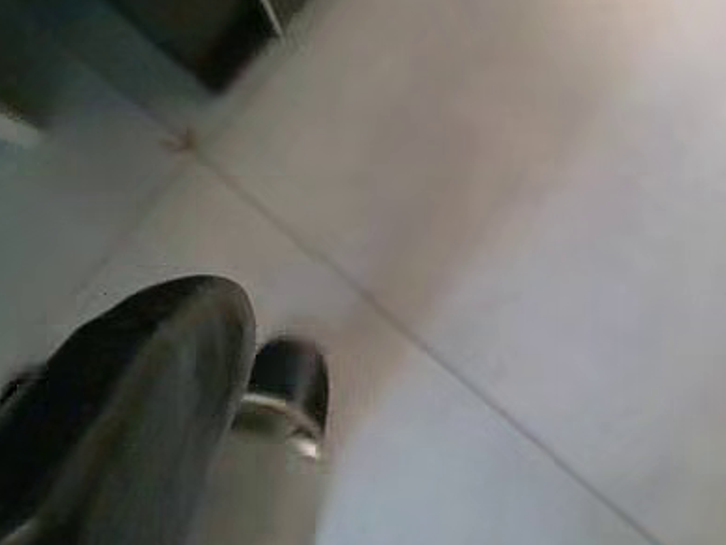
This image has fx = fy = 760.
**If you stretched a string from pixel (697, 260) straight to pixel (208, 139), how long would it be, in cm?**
Just about 42.3 cm.

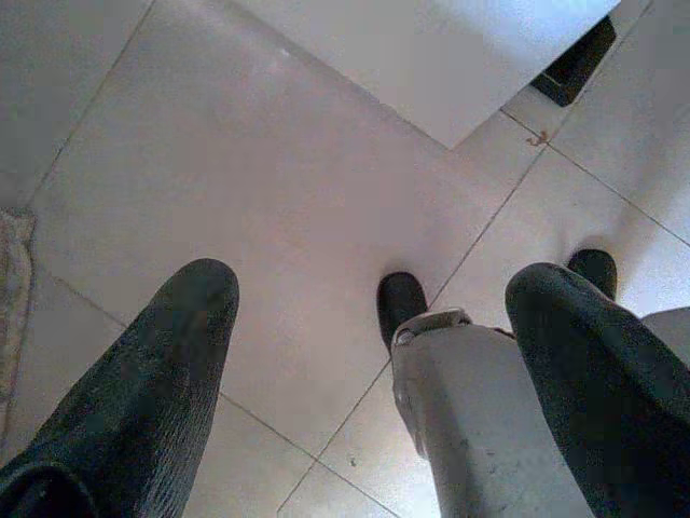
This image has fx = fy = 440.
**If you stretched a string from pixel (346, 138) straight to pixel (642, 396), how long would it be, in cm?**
Just about 58.2 cm.

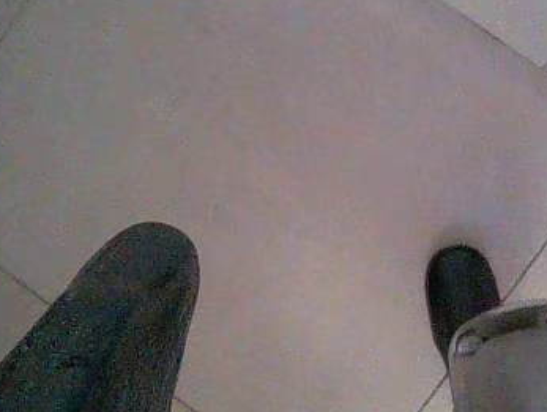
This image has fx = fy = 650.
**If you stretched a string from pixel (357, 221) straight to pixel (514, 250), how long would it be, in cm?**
Just about 15.3 cm.

